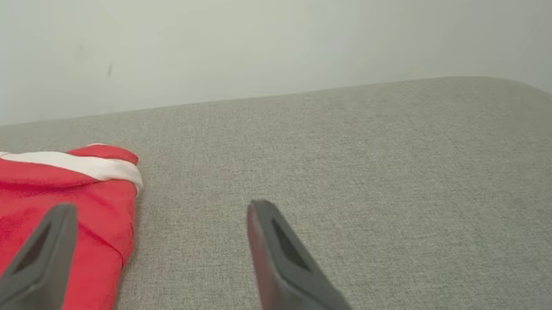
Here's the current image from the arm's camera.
Input: Can you tell how far point [475, 23] is from the camera?
Output: 625 mm
Input: Where along the depth axis is point [401, 135], counting from the camera?
Output: 374 mm
Input: Point [148, 144] or point [347, 11], which one's closer?
Output: point [148, 144]
Input: Point [292, 73] is less than 500 mm from camera, true? Reply YES or NO.
Output: NO
Input: How do point [109, 275] and point [7, 159] compare, which is closer to the camera?
Output: point [109, 275]
Input: Next, the distance between point [347, 11] and point [7, 159].
Output: 459 mm
Input: Measure how far point [109, 275] and point [401, 135] are from each other.
Output: 258 mm
